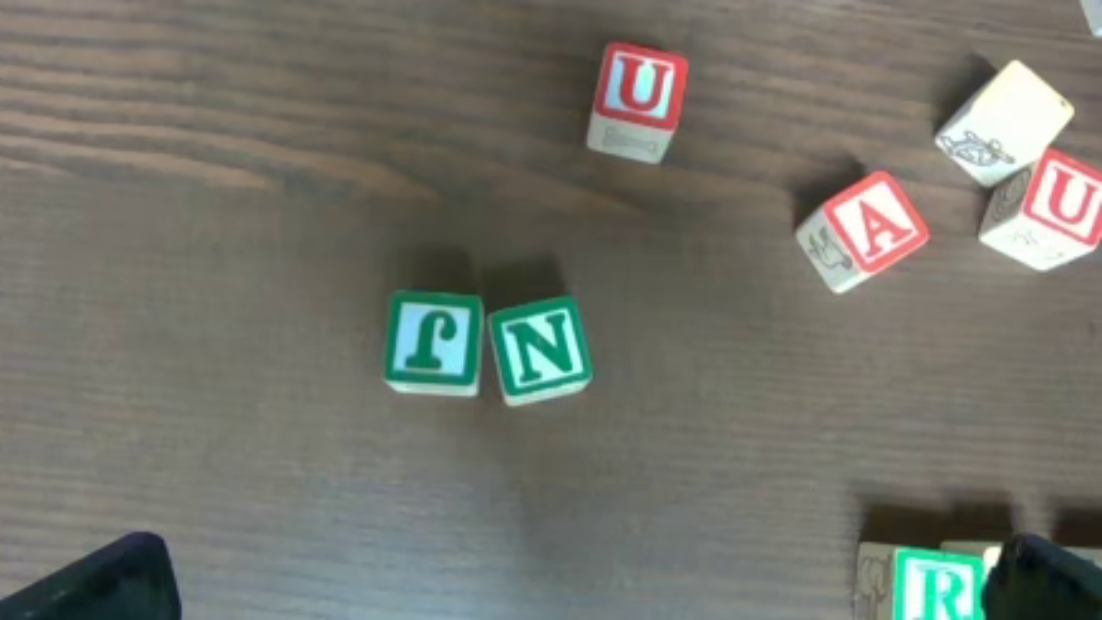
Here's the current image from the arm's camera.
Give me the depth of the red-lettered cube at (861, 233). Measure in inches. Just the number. 11.2
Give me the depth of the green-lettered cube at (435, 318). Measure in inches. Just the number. 10.5
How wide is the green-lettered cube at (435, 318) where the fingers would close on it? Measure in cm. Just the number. 3.0
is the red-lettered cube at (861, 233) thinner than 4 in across Yes.
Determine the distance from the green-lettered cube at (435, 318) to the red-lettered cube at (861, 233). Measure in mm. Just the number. 149
